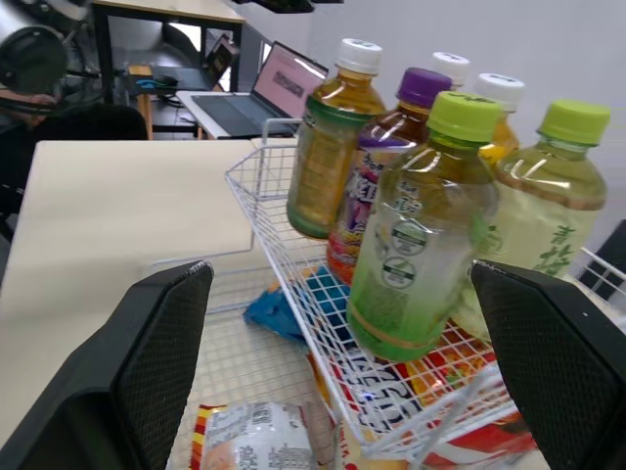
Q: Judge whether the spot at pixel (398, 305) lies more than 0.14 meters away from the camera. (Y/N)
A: Y
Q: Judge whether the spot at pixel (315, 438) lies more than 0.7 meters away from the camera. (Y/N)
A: N
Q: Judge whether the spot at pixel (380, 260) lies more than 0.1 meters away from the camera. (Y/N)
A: Y
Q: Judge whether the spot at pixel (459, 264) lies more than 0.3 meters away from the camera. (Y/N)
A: N
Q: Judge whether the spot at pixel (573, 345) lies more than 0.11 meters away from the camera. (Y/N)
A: N
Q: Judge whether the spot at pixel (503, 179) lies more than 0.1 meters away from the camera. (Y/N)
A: Y
